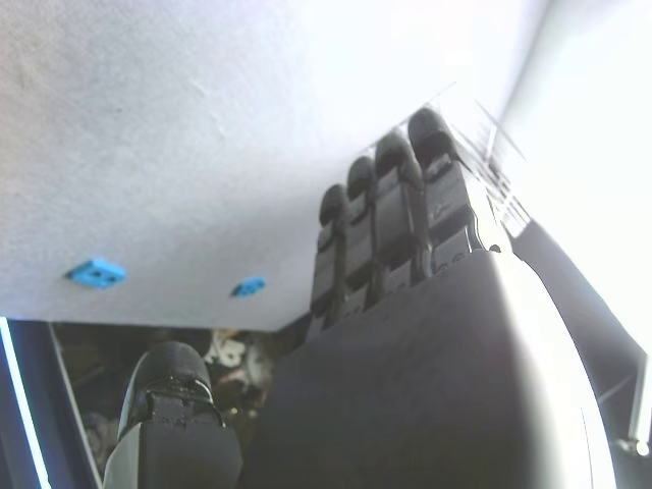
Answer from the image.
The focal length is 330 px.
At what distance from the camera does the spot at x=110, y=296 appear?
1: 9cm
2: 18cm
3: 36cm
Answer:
3
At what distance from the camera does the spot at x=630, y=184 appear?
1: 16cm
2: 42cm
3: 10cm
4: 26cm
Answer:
2
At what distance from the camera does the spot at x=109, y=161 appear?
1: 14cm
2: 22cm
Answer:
2
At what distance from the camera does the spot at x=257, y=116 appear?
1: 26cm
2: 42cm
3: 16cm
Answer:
1
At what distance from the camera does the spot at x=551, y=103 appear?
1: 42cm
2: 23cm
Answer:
1
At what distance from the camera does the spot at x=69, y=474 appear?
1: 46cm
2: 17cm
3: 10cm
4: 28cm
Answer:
1
